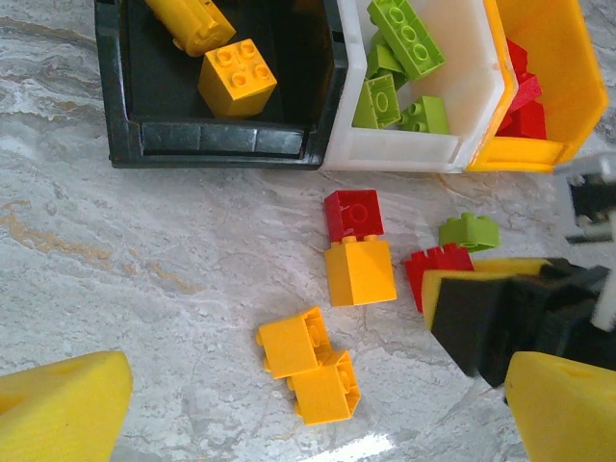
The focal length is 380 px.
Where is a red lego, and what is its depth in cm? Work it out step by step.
Pixel: (351, 211)
Opposite edges: (326, 218), (379, 210)
Apparent size = sqrt((379 - 326)**2 + (218 - 210)**2) = 54 px
Physical size ~ 3.7 cm
Depth = focal length * physical size / apparent size = 380 * 3.7 / 54 = 26.0 cm
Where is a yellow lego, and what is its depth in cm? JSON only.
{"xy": [236, 81], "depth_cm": 21.6}
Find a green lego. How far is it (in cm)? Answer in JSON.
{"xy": [416, 50], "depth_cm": 28.0}
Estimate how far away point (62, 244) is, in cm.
20.1
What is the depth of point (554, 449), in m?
0.075
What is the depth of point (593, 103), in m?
0.305
